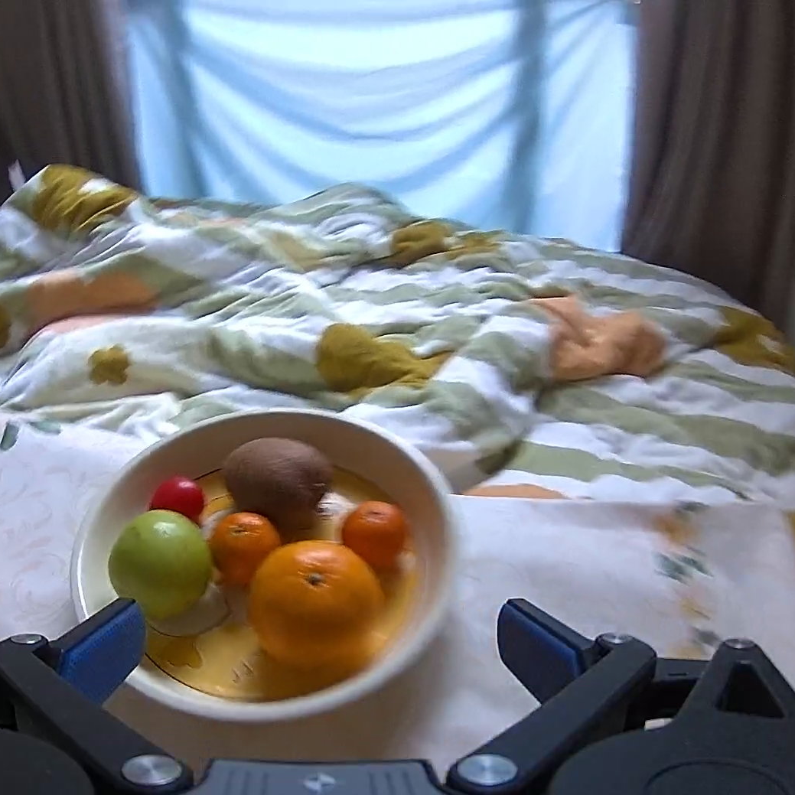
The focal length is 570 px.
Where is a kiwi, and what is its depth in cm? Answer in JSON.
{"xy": [272, 477], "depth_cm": 28.8}
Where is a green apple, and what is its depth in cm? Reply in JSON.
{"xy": [162, 556], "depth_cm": 24.7}
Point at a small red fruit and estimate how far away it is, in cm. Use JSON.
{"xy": [179, 494], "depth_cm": 30.4}
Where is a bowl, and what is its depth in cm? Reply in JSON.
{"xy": [362, 450], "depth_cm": 32.8}
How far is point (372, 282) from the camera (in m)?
0.942
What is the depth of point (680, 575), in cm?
27.2
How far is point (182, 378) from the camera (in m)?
0.730
